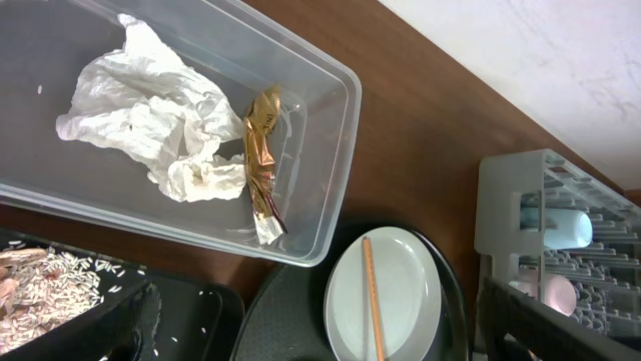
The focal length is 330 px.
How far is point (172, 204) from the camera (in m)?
0.31
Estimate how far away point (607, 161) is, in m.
0.81
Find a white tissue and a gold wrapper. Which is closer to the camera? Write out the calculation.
White tissue: at (145, 101), depth ≈ 26.3 cm
Gold wrapper: at (261, 118), depth ≈ 32.8 cm
Depths: 26.3 < 32.8
Answer: white tissue
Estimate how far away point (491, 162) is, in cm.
56.0
